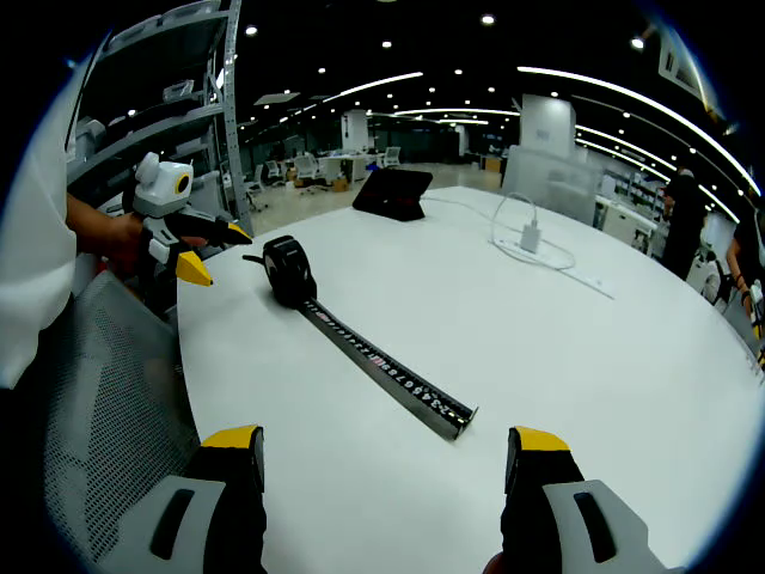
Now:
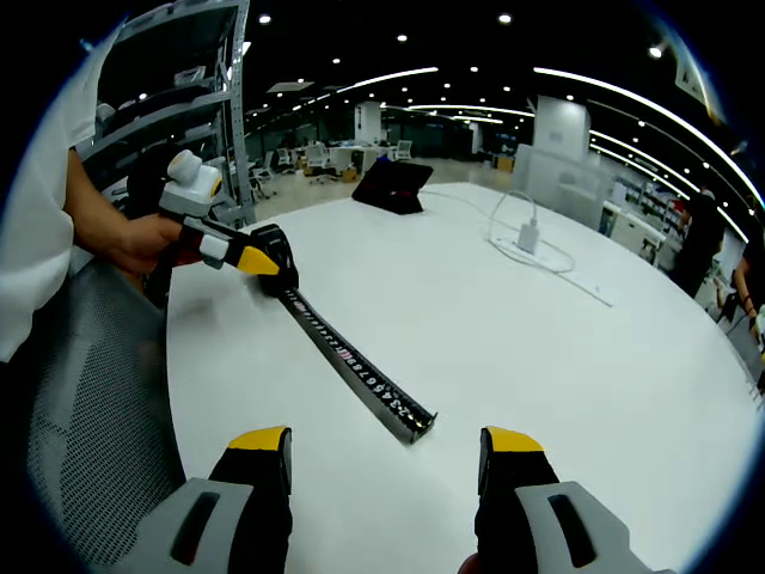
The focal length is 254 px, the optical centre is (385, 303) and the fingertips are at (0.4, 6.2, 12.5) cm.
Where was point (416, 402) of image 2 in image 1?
[455, 400]
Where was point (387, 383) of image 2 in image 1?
[425, 385]
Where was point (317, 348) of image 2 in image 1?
[346, 356]
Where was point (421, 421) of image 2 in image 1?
[462, 416]
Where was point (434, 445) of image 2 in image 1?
[474, 439]
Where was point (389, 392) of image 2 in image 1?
[427, 393]
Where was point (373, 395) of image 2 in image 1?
[413, 397]
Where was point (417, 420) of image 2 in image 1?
[458, 416]
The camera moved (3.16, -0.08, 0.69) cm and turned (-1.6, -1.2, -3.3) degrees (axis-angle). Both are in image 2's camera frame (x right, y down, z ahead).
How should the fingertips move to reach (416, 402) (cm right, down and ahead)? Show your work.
Same point in image 1: (455, 400)
Lens distortion: small
Corrected for the turn = (455, 400) rotated by (1.6, 1.2, 3.3) degrees = (455, 396)
Shift in x = 455 − 416 = 39 px
Pixels from centre = 455 − 385 = 70 px
Depth = (focal length × move right − pixels from centre × move ahead) / shift = (254 × 3.16 − 70 × 0.69) / 39 = (802.64 − 48.3) / 39 = 754.34 / 39 = 19.3 cm
Right of the camera ≈ 2.5 cm
Down from the camera ≈ 8.0 cm
From the fingertips = (right, down, depth) − fingertips = (2.5, 8.0, 19.3) − (0.4, 6.2, 12.5) = (2.1, 1.8, 6.8) cm
Would closing now pinch that exact spot? no
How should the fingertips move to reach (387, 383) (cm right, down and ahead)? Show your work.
Same point in image 1: (425, 385)
Lens distortion: small
Corrected for the turn = (425, 385) rotated by (1.6, 1.2, 3.3) degrees = (426, 380)
Shift in x = 426 − 387 = 39 px
Pixels from centre = 426 − 385 = 41 px
Depth = (focal length × move right − pixels from centre × move ahead) / shift = (254 × 3.16 − 41 × 0.69) / 39 = (802.64 − 28.29) / 39 = 774.35 / 39 = 19.9 cm
Right of the camera ≈ 0.2 cm
Down from the camera ≈ 6.5 cm
From the fingertips = (right, down, depth) − fingertips = (0.2, 6.5, 19.9) − (0.4, 6.2, 12.5) = (-0.2, 0.3, 7.4) cm
Would closing now pinch that exact spot? no
